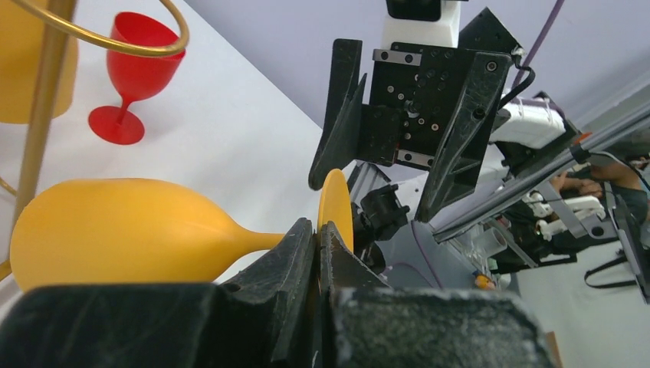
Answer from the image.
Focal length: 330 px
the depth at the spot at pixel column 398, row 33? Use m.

0.259

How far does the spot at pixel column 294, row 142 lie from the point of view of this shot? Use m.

0.772

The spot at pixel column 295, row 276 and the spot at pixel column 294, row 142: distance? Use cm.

70.3

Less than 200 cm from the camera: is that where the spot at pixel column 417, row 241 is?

yes

